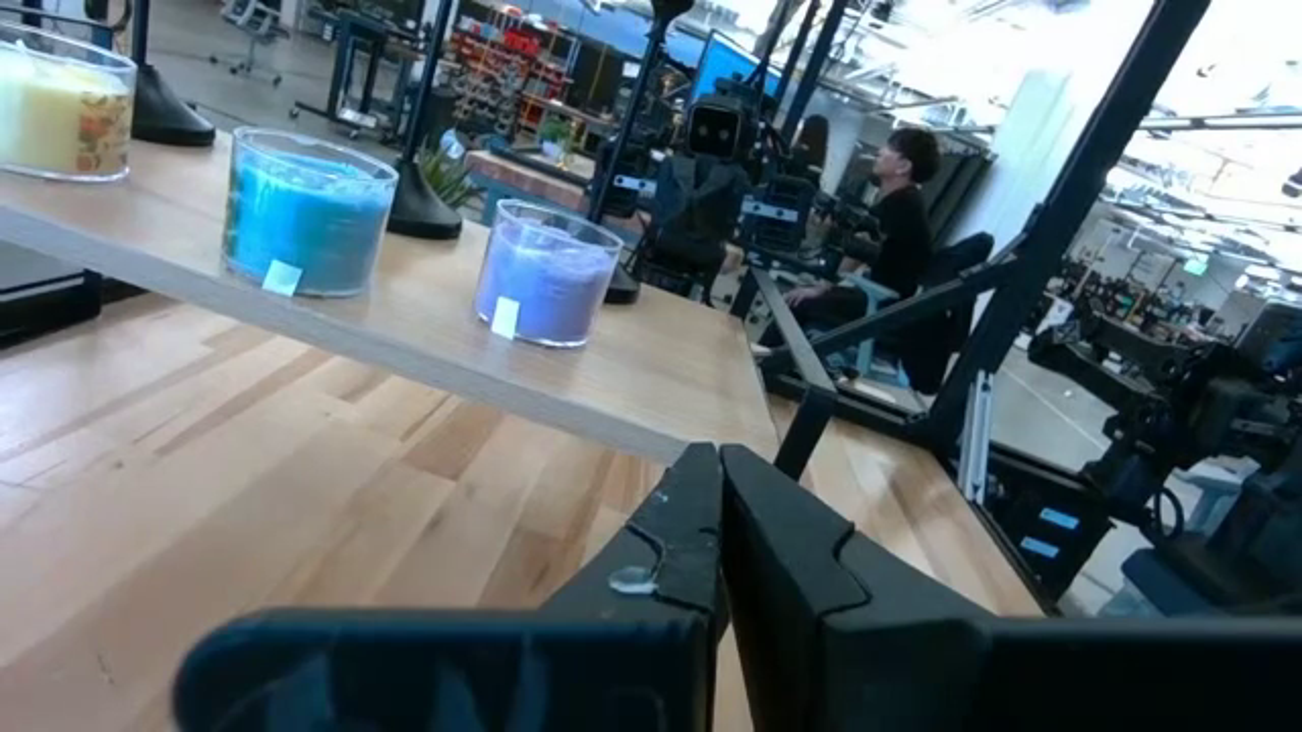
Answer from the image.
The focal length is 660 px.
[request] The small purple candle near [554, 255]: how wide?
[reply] around 4.9 centimeters
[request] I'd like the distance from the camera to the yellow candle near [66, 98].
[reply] around 23.5 centimeters
